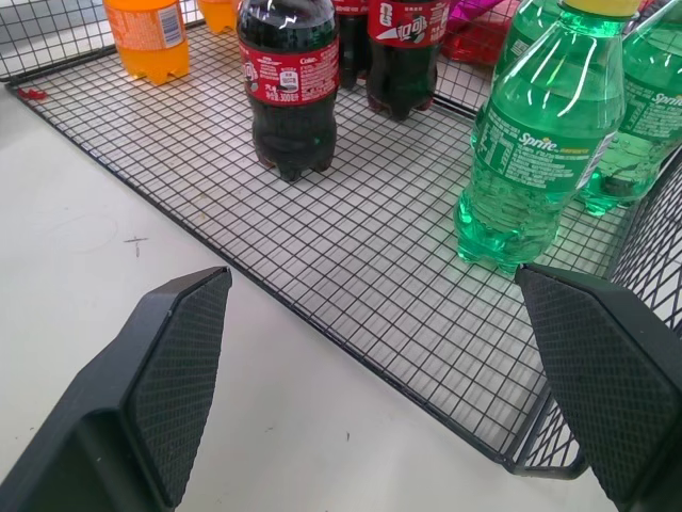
Prompt: Estimate the distance that separates the point at (630, 307) and the point at (468, 306). (in mm)
Response: About 190mm.

Prompt: Is the point at (136, 54) nearer to the camera than the point at (291, 353), or the other way round?
Response: The point at (291, 353).

Prompt: The point at (468, 306) closer than 100mm to the lens? (yes/no)
Response: No.

Prompt: How far back from the lens is the point at (515, 244)? (in mm)
Response: About 247mm.

Prompt: Which is closer to where the photo was taken from, the point at (607, 69) or the point at (643, 58)?
Response: The point at (607, 69).

Prompt: Please report the distance between the lens and the point at (630, 307). (in mm)
Response: About 71mm.

